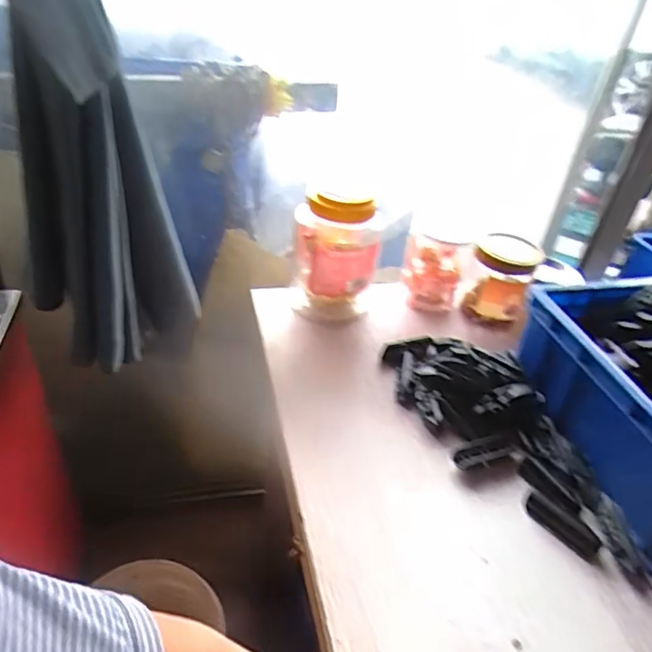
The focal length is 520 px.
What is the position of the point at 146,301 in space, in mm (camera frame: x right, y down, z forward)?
(-274, -38, 794)

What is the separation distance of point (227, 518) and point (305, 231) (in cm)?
90.6

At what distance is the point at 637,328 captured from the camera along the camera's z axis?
0.544 meters

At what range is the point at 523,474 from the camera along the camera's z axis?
516 millimetres

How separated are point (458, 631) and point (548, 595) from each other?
0.281 ft

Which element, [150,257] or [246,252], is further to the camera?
[246,252]

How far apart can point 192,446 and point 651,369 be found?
40.47 inches

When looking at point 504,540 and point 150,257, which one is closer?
point 504,540

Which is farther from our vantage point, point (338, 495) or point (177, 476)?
point (177, 476)

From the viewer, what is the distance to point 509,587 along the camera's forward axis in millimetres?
424

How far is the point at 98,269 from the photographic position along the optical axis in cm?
71.8

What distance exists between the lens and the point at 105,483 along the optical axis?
125.9 cm

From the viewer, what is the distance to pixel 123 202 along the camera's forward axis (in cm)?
67.4

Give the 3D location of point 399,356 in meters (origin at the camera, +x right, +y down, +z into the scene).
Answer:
(0.087, 0.036, 0.623)

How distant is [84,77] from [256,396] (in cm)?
79.0

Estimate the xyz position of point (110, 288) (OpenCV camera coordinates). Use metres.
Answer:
(-0.299, -0.052, 0.721)

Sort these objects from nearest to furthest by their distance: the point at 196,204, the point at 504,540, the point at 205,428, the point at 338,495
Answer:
the point at 504,540 → the point at 338,495 → the point at 196,204 → the point at 205,428

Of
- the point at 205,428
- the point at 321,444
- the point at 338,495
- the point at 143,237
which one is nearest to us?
the point at 338,495

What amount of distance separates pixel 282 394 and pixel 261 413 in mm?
579

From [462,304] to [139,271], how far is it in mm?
472

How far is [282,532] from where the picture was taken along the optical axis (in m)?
1.283

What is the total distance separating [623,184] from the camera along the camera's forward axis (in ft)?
2.947

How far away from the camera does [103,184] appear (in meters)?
0.630
